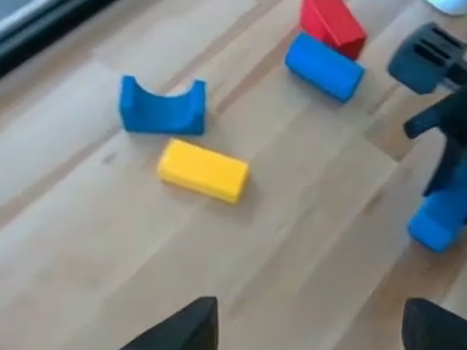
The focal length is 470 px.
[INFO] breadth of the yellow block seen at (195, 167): 0.030m
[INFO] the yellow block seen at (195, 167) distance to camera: 0.338m
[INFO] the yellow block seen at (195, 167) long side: 0.062m
